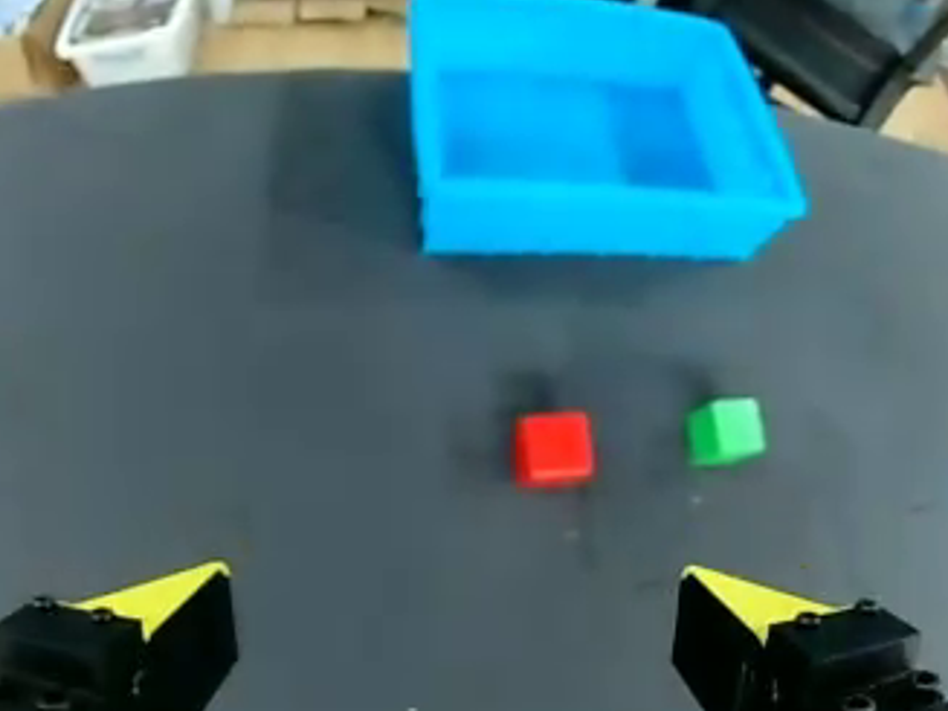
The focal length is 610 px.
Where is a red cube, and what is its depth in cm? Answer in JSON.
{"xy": [555, 454], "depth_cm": 28.6}
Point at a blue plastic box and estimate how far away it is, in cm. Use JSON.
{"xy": [587, 126], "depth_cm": 40.0}
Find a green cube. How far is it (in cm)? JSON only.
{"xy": [729, 425], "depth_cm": 30.4}
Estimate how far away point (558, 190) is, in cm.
29.1
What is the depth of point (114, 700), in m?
0.06
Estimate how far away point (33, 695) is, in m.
0.06
